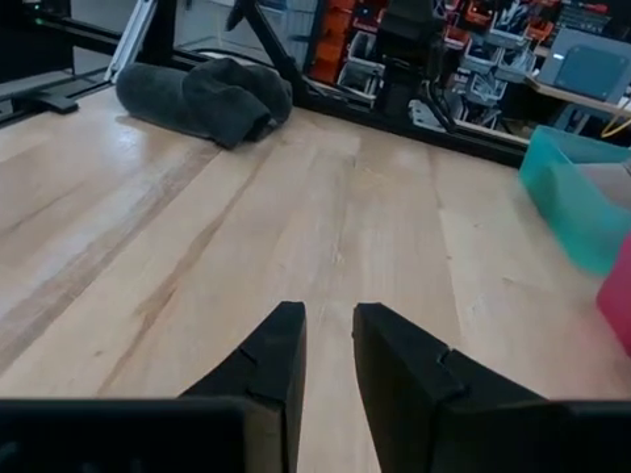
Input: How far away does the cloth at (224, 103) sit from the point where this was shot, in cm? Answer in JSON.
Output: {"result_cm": 46.2}
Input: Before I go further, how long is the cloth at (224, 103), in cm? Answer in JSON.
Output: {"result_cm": 20.1}
